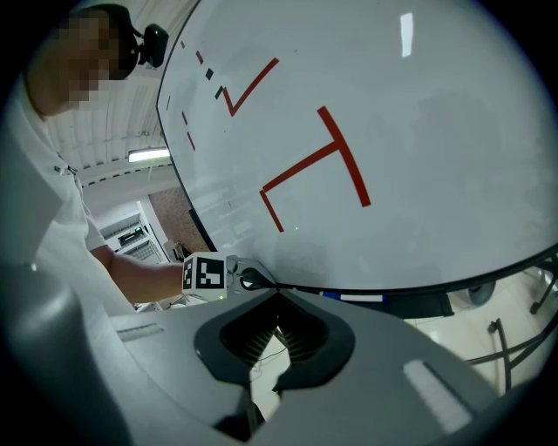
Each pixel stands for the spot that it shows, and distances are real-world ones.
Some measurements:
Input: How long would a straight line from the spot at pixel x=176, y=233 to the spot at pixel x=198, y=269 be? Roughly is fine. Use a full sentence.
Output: The Euclidean distance from the spot at pixel x=176, y=233 to the spot at pixel x=198, y=269 measures 623 centimetres.
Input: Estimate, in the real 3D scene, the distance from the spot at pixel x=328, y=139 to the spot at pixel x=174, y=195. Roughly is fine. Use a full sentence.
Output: As the crow flies, the spot at pixel x=328, y=139 to the spot at pixel x=174, y=195 is 546 centimetres.
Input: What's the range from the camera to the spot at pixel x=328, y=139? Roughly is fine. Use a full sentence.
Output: From the viewpoint of this photo, the spot at pixel x=328, y=139 is 13 centimetres away.
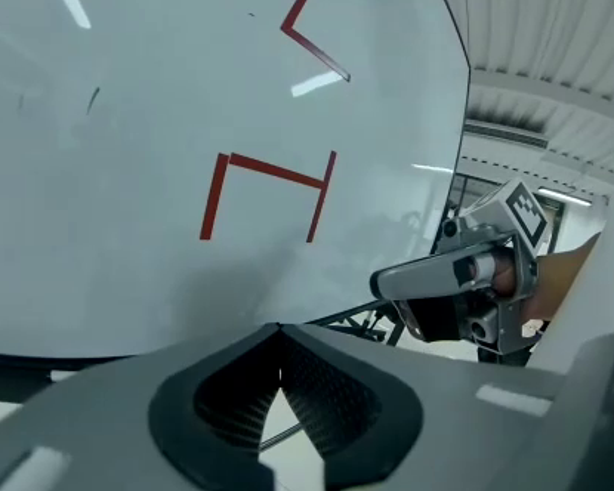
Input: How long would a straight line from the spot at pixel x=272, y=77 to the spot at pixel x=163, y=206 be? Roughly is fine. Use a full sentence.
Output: The Euclidean distance from the spot at pixel x=272, y=77 to the spot at pixel x=163, y=206 measures 16 centimetres.
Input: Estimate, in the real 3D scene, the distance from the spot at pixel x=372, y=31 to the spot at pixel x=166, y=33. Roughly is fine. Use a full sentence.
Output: As the crow flies, the spot at pixel x=372, y=31 to the spot at pixel x=166, y=33 is 29 centimetres.
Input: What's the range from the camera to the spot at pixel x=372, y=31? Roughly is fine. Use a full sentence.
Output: From the viewpoint of this photo, the spot at pixel x=372, y=31 is 23 centimetres away.
